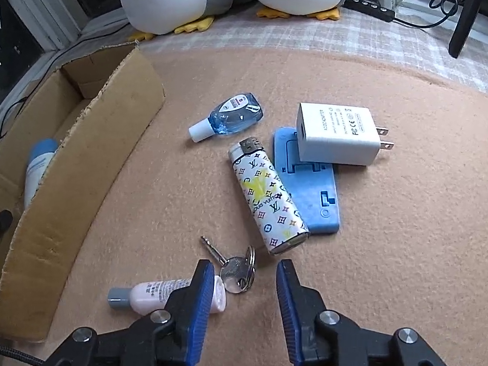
is a 0.4 inches opening between the fingers too small for the patterned lighter at x=279, y=221?
yes
Which side of the image would the blue cap at x=45, y=147 move toward on its way to the patterned lighter at x=279, y=221, the left or the right?
right
left or right: which way should the white wall charger at x=345, y=135 move to be centred horizontally in the shot?
left
In terms of distance from the camera, is the patterned lighter at x=279, y=221 closer or farther than the blue cap at x=45, y=147?
closer
quick one: in the image, would the patterned lighter at x=279, y=221 go down or up to get to the blue cap at x=45, y=147?
up
